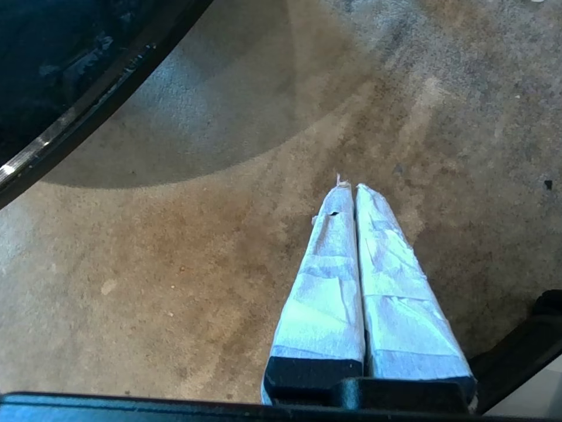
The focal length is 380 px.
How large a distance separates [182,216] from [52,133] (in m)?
0.46

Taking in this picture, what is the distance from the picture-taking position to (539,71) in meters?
0.56

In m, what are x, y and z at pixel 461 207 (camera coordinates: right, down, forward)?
(0.280, -0.006, 0.567)

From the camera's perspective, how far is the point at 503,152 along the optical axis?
560mm

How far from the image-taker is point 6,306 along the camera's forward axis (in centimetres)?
65.3

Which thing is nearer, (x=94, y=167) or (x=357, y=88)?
(x=357, y=88)

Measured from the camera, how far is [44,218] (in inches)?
25.52

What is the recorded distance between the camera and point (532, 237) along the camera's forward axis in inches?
21.72

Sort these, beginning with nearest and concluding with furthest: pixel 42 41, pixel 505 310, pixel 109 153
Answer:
pixel 42 41, pixel 505 310, pixel 109 153

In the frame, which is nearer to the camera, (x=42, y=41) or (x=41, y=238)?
(x=42, y=41)

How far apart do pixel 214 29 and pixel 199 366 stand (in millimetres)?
538

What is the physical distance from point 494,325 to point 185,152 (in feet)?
1.82

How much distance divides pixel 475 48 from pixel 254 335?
56.8 centimetres

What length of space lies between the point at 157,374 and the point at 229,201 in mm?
298

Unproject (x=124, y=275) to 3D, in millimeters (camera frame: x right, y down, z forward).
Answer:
(-247, 104, 629)

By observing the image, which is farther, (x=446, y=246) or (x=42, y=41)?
(x=446, y=246)

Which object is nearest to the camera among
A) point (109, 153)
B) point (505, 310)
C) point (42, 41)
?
point (42, 41)

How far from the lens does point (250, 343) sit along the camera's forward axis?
0.60 meters

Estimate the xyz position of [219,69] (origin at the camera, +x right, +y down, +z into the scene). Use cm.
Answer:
(-9.6, -22.5, 61.9)

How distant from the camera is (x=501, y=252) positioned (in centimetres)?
55.7

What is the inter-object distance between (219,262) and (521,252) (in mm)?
472

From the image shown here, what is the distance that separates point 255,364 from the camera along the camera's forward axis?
600 mm

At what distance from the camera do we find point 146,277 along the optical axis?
0.62m
